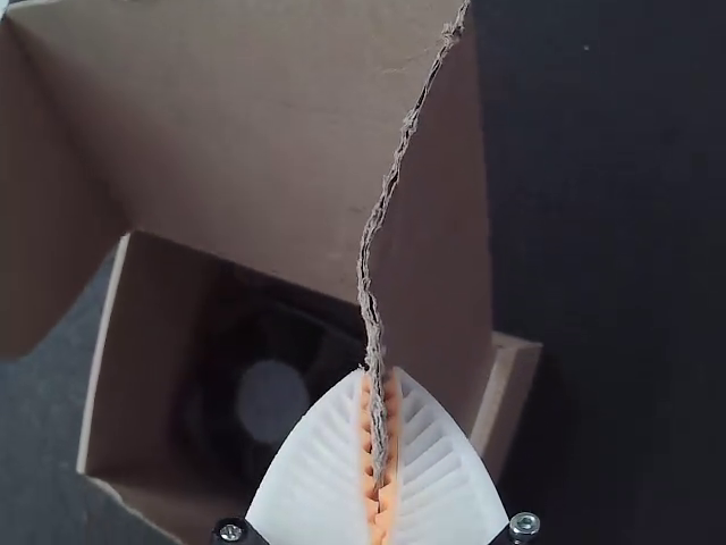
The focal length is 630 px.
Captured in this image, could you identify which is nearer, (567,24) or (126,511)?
(567,24)

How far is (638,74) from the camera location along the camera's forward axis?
269mm

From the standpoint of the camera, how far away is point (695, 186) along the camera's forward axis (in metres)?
0.254

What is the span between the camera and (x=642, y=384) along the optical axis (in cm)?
25.6

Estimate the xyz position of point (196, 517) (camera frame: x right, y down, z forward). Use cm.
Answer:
(-8.1, 10.7, 26.2)

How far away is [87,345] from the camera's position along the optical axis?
0.382 metres

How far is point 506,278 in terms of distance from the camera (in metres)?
0.285

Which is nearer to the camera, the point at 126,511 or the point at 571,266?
the point at 571,266

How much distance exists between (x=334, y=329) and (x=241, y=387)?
6.1 centimetres

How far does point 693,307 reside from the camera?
0.821 ft

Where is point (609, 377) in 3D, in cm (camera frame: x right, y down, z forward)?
(10.8, 4.1, 26.2)

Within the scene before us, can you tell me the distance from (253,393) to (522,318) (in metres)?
0.141

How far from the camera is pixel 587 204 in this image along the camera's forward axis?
0.274m

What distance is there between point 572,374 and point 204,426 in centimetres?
19.2

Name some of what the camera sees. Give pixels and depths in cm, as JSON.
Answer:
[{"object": "fan", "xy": [267, 397], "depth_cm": 31.4}]

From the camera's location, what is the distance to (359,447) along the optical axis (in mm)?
128

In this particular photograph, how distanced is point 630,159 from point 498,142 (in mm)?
66

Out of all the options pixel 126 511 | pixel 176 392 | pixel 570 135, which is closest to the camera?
pixel 570 135
